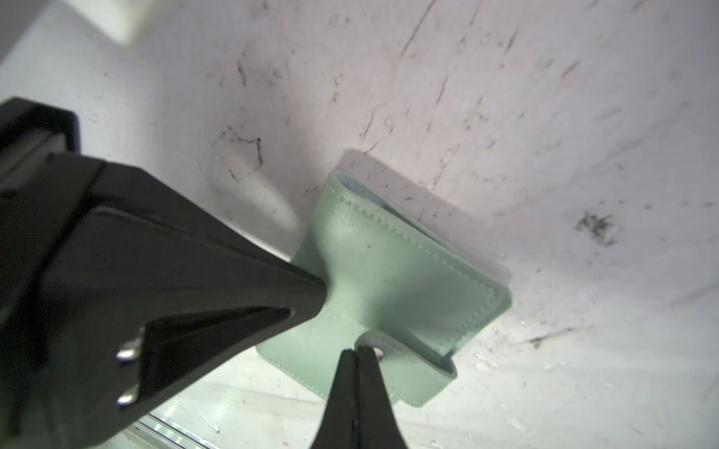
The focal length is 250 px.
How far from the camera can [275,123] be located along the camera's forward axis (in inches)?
3.97

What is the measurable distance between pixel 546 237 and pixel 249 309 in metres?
0.110

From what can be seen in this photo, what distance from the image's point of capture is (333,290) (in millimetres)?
107

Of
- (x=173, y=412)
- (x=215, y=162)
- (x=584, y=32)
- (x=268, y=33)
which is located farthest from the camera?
(x=173, y=412)

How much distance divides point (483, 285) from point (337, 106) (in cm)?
7.9

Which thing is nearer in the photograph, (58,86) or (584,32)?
(584,32)

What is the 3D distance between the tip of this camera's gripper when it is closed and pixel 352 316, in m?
0.018

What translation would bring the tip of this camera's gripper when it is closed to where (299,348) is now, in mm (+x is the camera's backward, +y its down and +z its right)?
(-30, 9, -28)

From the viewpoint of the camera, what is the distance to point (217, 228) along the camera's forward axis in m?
0.076

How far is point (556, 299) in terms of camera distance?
94 millimetres

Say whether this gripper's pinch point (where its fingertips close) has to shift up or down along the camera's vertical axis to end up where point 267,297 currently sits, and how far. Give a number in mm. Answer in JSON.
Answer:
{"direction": "up", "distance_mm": 26}

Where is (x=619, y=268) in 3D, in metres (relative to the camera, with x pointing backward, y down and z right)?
(-0.085, 0.015, 0.089)

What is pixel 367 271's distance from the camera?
0.325ft

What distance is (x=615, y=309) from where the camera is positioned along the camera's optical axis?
9.0 cm

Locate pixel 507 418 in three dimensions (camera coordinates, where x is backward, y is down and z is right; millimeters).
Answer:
(-122, 90, 74)

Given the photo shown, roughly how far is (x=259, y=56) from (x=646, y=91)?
11.9cm

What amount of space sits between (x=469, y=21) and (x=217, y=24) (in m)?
0.088

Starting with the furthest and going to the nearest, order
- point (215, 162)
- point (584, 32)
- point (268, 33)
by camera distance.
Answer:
1. point (215, 162)
2. point (268, 33)
3. point (584, 32)

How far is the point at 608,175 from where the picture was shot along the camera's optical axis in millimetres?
76

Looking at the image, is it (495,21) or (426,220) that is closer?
(495,21)

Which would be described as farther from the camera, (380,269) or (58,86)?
(58,86)

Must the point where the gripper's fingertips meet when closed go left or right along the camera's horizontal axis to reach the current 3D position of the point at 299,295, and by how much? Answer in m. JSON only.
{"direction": "left", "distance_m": 0.022}

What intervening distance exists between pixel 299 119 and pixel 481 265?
0.088 meters

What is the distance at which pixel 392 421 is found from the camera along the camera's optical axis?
63 mm

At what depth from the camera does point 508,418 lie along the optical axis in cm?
12.2

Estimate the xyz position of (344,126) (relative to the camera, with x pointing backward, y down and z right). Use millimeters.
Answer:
(-94, -32, -4)
